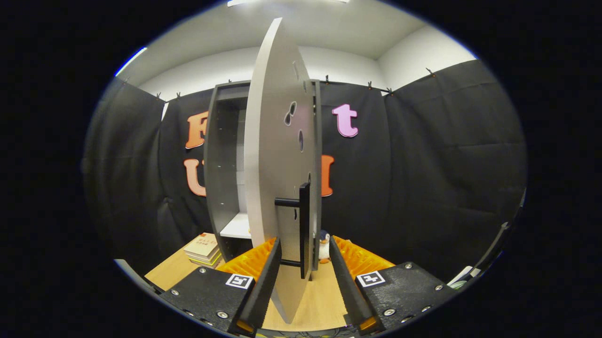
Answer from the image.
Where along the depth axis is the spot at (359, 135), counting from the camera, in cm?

106.9 cm.

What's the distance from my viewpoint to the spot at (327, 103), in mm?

1044 mm.

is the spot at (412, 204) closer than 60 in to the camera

Yep.

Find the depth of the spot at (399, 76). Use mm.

952 mm.

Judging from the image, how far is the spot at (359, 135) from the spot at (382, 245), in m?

1.108 m.

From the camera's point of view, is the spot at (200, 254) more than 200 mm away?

Yep.

